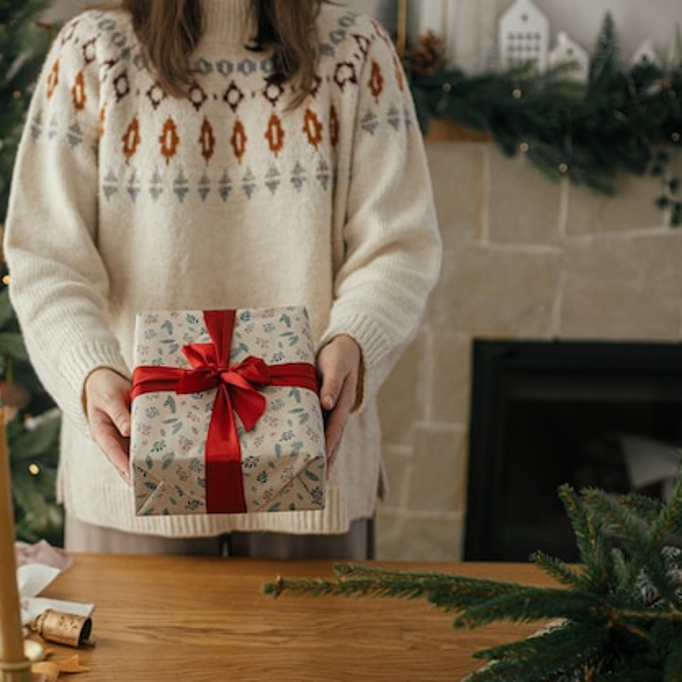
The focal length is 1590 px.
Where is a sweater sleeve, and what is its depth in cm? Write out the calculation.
Location: (61, 226)
Endpoints: (64, 26), (71, 422)
Size in pixels = √((71 − 64)² + (422 − 26)²) = 396 px
True size ≈ 50.4 cm
Depth = focal length × true size ÷ size in pixels = 1590 × 50.4 ÷ 396 = 202.4 cm
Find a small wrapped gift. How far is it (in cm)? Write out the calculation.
Location: (226, 412)
Endpoints: (216, 311), (236, 512)
Size in pixels = √((236 − 216)² + (512 − 311)²) = 202 px
True size ≈ 21.7 cm
Depth = focal length × true size ÷ size in pixels = 1590 × 21.7 ÷ 202 = 170.8 cm
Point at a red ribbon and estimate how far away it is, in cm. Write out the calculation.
Location: (224, 401)
Endpoints: (218, 311), (229, 512)
Size in pixels = √((229 − 218)² + (512 − 311)²) = 201 px
True size ≈ 21.7 cm
Depth = focal length × true size ÷ size in pixels = 1590 × 21.7 ÷ 201 = 171.7 cm
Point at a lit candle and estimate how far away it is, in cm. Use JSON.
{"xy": [0, 525], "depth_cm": 126.0}
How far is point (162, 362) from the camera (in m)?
1.754
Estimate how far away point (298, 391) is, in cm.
173.0
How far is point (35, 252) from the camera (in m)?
2.038
